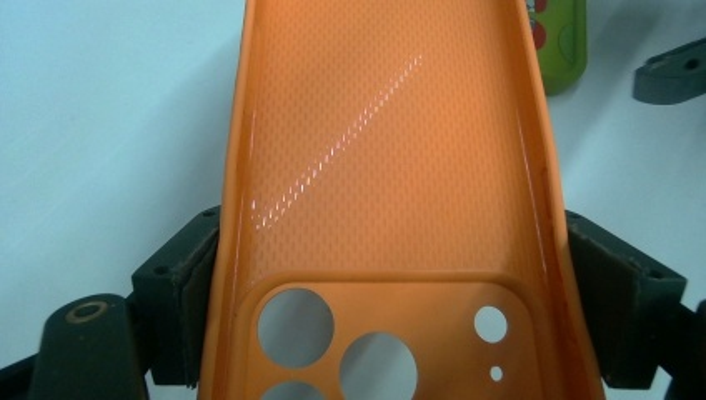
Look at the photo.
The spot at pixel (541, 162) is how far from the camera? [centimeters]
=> 9.0 centimeters
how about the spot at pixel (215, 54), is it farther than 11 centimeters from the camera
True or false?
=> true
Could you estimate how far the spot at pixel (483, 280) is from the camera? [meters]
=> 0.084 meters
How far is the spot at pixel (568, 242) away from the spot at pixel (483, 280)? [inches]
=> 0.8 inches
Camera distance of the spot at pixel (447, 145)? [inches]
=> 3.8 inches
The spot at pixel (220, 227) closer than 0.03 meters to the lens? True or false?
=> false
